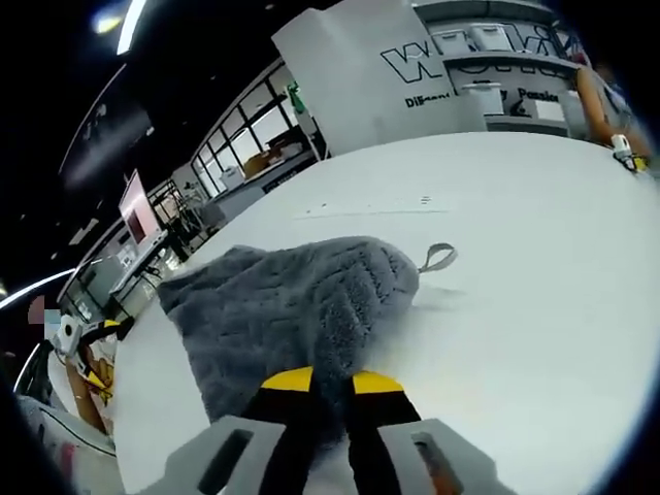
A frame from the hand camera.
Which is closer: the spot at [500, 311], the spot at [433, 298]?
the spot at [500, 311]
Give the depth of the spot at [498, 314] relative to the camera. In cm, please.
11.9 centimeters
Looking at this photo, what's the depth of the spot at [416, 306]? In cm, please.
16.0 centimeters
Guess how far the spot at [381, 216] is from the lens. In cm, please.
29.8 centimeters
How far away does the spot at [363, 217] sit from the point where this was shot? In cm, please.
31.7 centimeters
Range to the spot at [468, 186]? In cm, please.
26.6 centimeters
